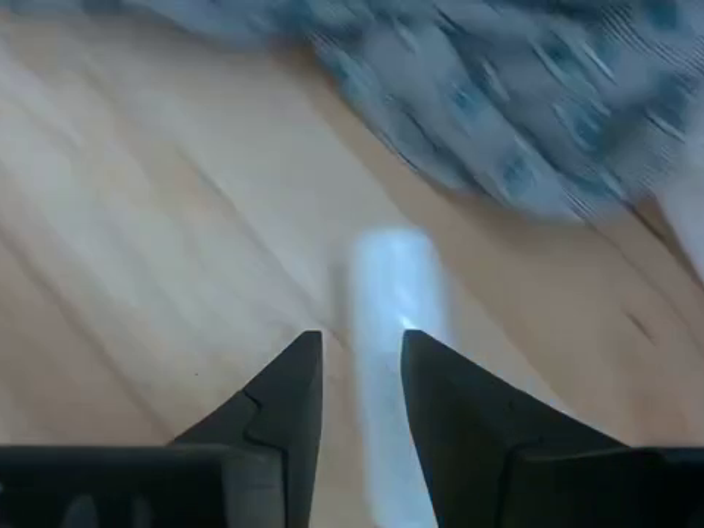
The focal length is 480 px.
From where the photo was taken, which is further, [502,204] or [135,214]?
[502,204]

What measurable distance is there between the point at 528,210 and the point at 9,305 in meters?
0.16

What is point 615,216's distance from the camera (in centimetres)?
19.0

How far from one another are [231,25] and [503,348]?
0.445ft

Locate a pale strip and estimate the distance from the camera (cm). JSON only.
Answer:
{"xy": [396, 317], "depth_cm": 15.3}

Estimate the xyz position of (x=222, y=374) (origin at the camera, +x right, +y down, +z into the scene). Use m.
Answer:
(-0.037, 0.031, 0.133)

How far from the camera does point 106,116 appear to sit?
141 mm

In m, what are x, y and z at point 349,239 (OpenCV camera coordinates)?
(-0.001, -0.008, 0.155)

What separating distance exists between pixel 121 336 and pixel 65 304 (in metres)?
0.02

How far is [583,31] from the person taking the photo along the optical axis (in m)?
0.16

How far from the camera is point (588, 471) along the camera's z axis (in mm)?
45

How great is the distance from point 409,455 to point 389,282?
5.3 cm

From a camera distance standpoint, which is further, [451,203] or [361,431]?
[451,203]

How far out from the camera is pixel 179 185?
14.3cm

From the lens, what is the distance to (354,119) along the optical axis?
0.546 feet

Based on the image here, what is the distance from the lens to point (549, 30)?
0.16 metres

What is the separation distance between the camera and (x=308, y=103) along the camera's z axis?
16.3 cm

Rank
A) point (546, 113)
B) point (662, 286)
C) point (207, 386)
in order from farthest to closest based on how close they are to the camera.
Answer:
point (662, 286), point (546, 113), point (207, 386)
